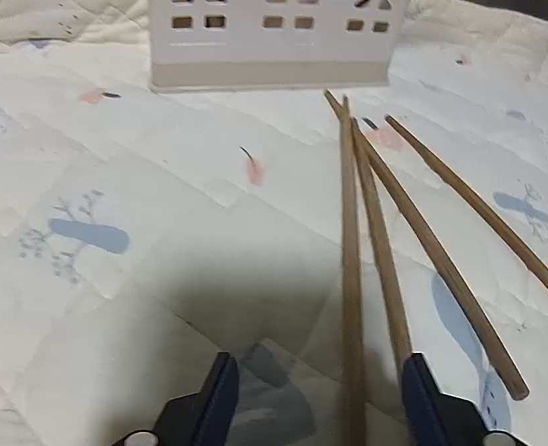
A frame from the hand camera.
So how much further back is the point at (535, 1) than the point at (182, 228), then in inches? around 8.1 inches
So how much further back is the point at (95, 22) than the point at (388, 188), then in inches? around 2.9 inches
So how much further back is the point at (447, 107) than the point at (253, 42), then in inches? around 1.6 inches
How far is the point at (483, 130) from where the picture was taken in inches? around 11.4 inches
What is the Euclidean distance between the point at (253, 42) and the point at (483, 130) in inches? around 7.4 inches
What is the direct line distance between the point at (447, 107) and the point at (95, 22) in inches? around 12.0 inches
